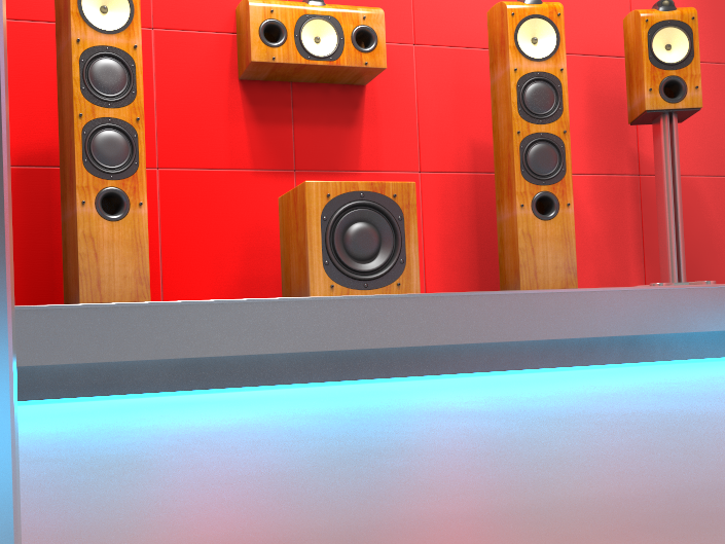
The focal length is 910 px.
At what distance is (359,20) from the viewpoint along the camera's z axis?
10.7 feet

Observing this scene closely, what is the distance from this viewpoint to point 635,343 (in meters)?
3.12

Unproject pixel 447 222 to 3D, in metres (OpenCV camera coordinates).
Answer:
(0.33, -0.19, 3.57)

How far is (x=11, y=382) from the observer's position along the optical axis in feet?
0.79

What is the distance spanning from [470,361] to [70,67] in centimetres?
150

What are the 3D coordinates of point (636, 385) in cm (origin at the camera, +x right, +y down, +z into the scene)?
(64, 27, 214)

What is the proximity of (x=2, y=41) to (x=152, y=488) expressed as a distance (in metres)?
0.80

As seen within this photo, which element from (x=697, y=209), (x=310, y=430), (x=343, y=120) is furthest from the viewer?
(x=697, y=209)

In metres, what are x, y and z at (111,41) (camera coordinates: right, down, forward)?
(-0.73, -0.67, 2.66)

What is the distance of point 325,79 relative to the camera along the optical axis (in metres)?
3.39

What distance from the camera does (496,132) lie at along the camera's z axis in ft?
10.8

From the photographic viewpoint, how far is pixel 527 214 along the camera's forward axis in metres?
3.10

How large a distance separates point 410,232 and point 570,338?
2.19 feet

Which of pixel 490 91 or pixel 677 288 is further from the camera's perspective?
pixel 490 91

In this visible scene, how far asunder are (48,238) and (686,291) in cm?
212

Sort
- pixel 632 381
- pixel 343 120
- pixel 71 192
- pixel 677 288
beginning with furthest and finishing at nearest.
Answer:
1. pixel 343 120
2. pixel 677 288
3. pixel 71 192
4. pixel 632 381

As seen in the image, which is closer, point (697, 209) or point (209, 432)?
point (209, 432)

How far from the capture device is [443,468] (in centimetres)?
104

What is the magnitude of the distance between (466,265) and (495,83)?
0.72 m

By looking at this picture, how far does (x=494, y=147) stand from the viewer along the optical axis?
3327mm

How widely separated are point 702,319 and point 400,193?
1.07 meters

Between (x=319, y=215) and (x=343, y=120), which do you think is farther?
(x=343, y=120)

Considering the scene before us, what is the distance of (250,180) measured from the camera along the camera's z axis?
3328 millimetres
